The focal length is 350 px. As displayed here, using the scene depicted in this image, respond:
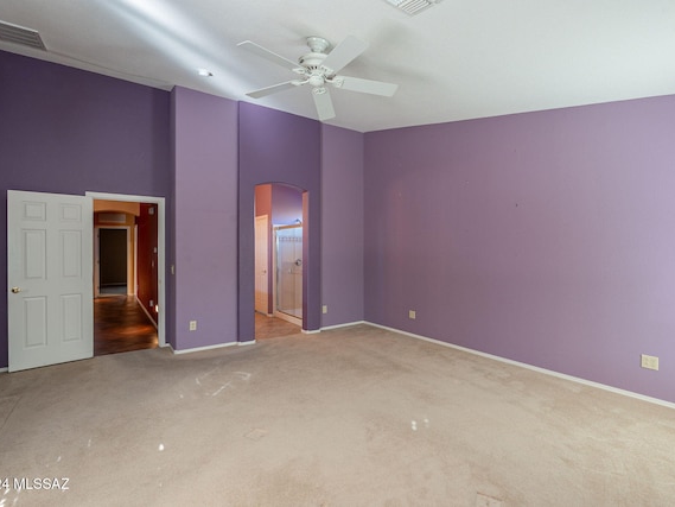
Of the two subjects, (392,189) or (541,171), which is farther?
(392,189)

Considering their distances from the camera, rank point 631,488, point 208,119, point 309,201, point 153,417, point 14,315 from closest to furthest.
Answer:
point 631,488, point 153,417, point 14,315, point 208,119, point 309,201

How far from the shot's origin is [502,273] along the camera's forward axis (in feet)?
13.7

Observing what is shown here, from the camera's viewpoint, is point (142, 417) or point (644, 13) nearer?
point (644, 13)

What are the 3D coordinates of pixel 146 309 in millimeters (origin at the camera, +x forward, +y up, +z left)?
(6902, -1086, 3706)

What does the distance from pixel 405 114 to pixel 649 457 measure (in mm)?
4135

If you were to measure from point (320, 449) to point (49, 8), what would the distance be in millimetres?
3879

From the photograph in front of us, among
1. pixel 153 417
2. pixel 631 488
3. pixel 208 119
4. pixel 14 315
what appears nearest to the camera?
pixel 631 488

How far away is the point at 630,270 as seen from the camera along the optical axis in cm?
326

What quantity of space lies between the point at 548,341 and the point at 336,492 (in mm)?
2966

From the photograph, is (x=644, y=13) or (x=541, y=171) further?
(x=541, y=171)

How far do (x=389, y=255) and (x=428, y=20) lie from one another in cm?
344

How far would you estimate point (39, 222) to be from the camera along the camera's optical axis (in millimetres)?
3822

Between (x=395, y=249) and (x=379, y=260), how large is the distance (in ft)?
1.28

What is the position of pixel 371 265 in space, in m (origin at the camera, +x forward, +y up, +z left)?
(5.78, -0.20, -0.58)

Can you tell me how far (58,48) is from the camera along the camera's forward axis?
3.46m

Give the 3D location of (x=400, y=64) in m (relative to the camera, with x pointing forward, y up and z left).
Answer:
(3.22, 1.74, -0.59)

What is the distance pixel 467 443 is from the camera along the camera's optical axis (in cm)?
242

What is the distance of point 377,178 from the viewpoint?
5662mm

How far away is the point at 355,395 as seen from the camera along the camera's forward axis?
10.4 feet

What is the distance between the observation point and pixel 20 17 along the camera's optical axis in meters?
2.93

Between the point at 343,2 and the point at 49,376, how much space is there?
14.3 ft

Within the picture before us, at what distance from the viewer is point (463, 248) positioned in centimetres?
454
